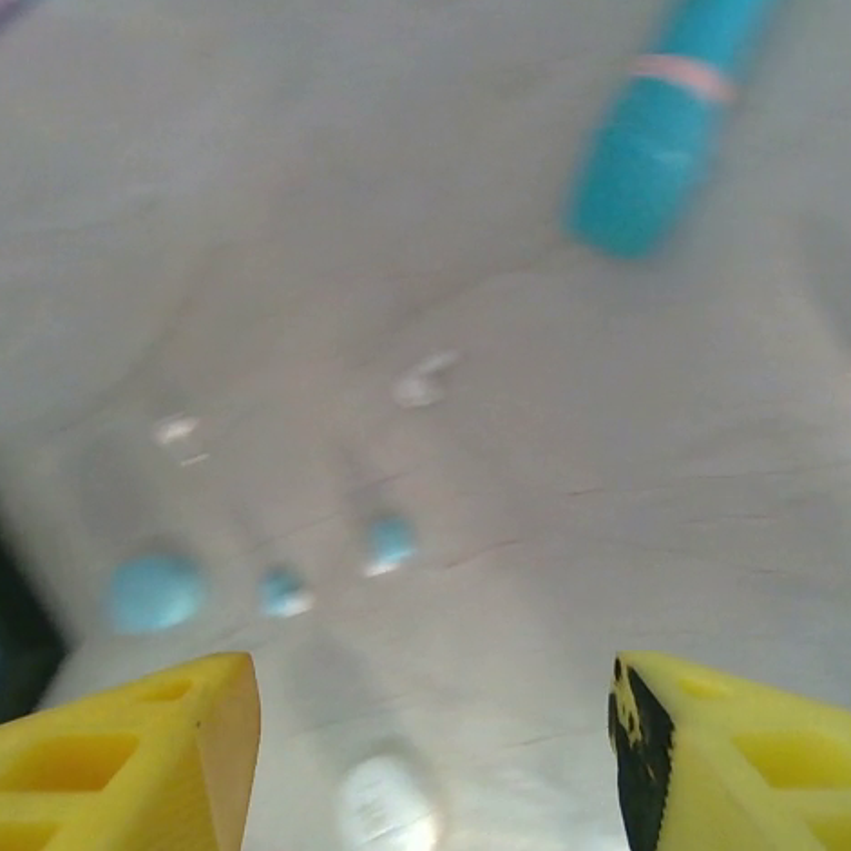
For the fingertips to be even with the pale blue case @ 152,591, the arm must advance 246 mm.
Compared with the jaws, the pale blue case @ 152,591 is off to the left.
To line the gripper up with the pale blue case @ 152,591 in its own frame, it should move 153 mm to the left and 189 mm down.
